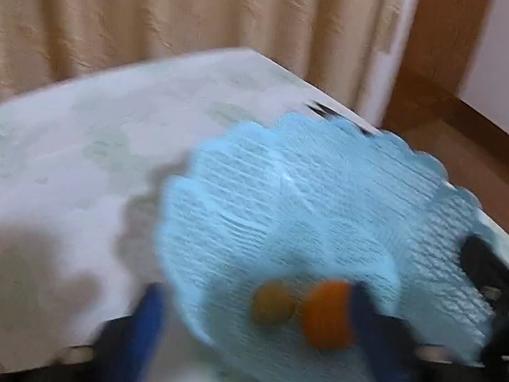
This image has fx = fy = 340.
How wide does the small tan-brown round fruit at column 273, row 299 measure (millimetres)? Use a full sentence.
Answer: The physical width of the small tan-brown round fruit at column 273, row 299 comes out to 26 millimetres.
Which object lies further away from the lens, the small tan-brown round fruit at column 273, row 299 or the light blue plastic lattice basket? Use a full sentence.
Answer: Looking at the small tan-brown round fruit at column 273, row 299 and the light blue plastic lattice basket, the one further back is the light blue plastic lattice basket.
